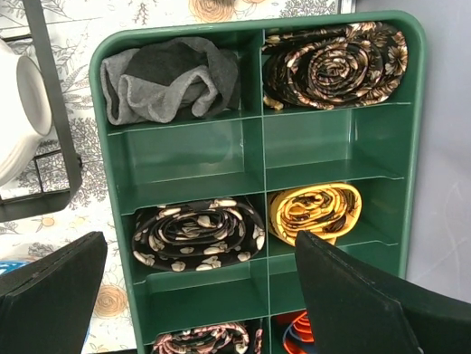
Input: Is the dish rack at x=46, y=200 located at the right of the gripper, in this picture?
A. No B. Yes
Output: A
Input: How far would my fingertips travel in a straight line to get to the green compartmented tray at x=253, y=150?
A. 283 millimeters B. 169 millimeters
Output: B
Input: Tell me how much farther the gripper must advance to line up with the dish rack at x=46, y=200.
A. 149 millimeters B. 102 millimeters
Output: B
